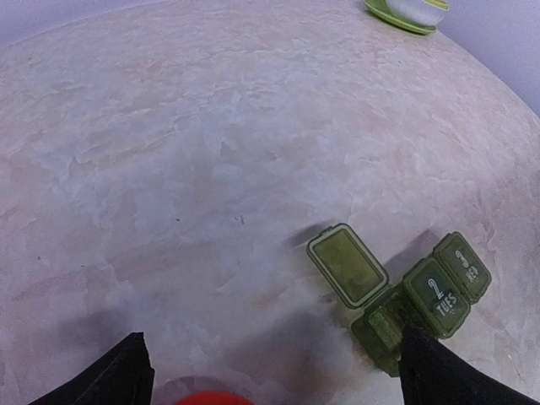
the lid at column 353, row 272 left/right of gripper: right
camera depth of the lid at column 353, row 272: 5.5 inches
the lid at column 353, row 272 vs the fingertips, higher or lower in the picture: higher
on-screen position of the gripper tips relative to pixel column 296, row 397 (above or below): above
